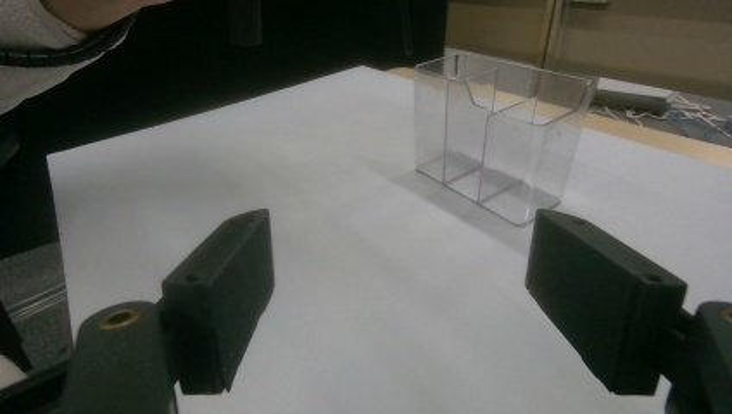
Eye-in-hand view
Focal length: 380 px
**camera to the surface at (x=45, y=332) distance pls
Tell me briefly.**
105.3 cm, roughly.

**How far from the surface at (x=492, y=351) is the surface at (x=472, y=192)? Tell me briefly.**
Around 14.6 cm, point to point.

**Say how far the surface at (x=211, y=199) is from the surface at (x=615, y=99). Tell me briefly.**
Looks like 244.9 cm.

